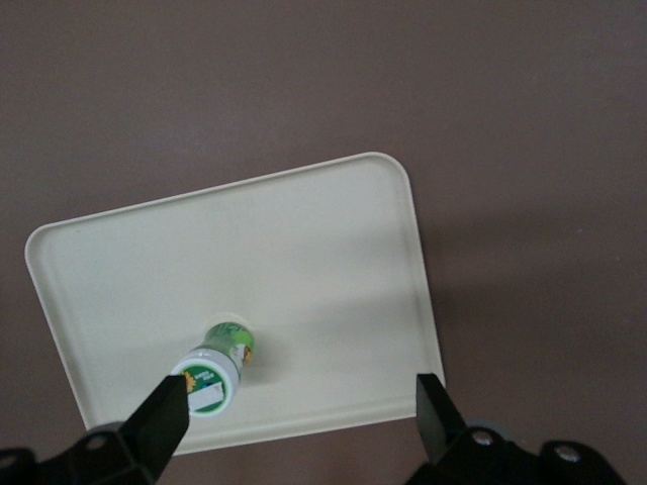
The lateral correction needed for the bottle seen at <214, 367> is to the left.
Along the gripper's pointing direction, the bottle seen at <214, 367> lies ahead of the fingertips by 6.1 inches.
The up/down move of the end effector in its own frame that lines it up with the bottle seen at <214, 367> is 2.7 inches down.
